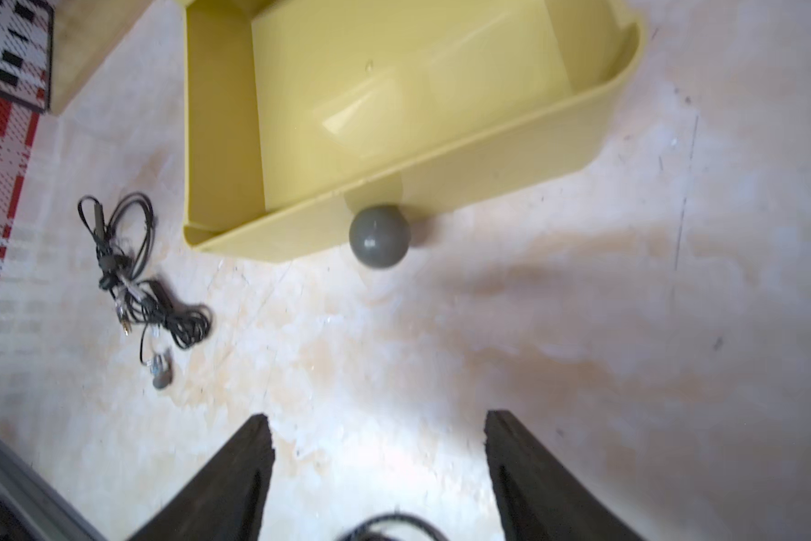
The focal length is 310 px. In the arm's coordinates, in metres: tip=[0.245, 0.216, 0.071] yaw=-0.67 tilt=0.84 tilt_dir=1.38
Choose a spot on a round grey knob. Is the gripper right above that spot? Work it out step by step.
Round grey knob: at (379, 235)
Going straight down, the gripper lands at: (436, 406)
Error right in the picture ~ -0.009 m
Error up in the picture ~ 0.068 m
Picture right, in the arm's axes = (cos(yaw), sin(yaw)) = (cos(-0.67), sin(-0.67)) = (0.784, -0.621)
Picture up, in the arm's axes = (-sin(yaw), cos(yaw)) = (0.621, 0.784)
Move = error right * picture right + error up * picture up = -0.009 * (0.784, -0.621) + 0.068 * (0.621, 0.784) = (0.035, 0.059) m
Goal = tip + move = (0.245, 0.216) + (0.035, 0.059) = (0.280, 0.275) m
Length of the move = sqrt(0.035**2 + 0.059**2) = 0.069 m
Lined up (within 0.02 m)? 0.069 >= 0.02, so no
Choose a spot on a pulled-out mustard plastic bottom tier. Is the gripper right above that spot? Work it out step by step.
Pulled-out mustard plastic bottom tier: at (229, 134)
Going straight down, the gripper lands at: (436, 406)
Error right in the picture ~ -0.118 m
Error up in the picture ~ 0.149 m
Picture right, in the arm's axes = (cos(yaw), sin(yaw)) = (cos(-0.67), sin(-0.67)) = (0.784, -0.621)
Picture up, in the arm's axes = (-sin(yaw), cos(yaw)) = (0.621, 0.784)
Move = error right * picture right + error up * picture up = -0.118 * (0.784, -0.621) + 0.149 * (0.621, 0.784) = (0.000, 0.190) m
Goal = tip + move = (0.245, 0.216) + (0.000, 0.190) = (0.245, 0.406) m
Length of the move = sqrt(0.000**2 + 0.190**2) = 0.190 m
Lined up (within 0.02 m)? 0.190 >= 0.02, so no
